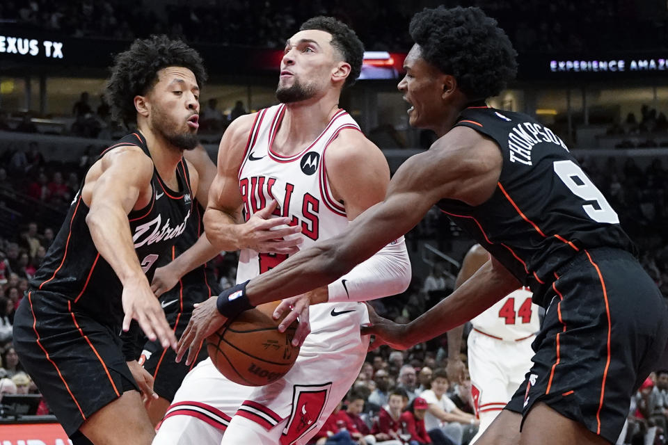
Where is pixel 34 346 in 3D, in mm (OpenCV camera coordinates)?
(-1468, 608, 4305)

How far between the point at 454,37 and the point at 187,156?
10.6 ft

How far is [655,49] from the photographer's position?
81.6ft

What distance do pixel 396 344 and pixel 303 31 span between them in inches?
66.4

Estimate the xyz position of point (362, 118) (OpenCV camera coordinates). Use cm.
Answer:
(85, -314, 2656)

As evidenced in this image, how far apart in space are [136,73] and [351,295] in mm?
2086

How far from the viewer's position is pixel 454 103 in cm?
344

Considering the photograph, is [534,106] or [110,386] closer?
[110,386]

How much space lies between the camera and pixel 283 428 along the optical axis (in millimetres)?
3756

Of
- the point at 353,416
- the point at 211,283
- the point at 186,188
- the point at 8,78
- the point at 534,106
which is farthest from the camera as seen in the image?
the point at 534,106

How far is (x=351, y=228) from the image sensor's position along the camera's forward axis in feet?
10.5

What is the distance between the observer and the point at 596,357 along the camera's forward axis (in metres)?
2.90

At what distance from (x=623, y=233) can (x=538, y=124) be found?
527mm

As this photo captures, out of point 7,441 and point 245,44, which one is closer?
point 7,441

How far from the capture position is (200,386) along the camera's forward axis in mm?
3875

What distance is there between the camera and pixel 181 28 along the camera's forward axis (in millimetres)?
22875

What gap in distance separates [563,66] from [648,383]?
1384 centimetres

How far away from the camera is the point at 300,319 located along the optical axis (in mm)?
3555

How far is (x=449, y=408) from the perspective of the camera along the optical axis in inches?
427

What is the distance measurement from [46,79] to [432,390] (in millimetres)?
16516

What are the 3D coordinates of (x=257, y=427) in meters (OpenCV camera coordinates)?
(-0.32, 0.85, 3.65)

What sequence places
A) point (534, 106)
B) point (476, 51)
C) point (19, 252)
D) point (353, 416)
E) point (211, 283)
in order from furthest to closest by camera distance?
point (534, 106)
point (19, 252)
point (353, 416)
point (211, 283)
point (476, 51)

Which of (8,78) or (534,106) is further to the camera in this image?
(534,106)
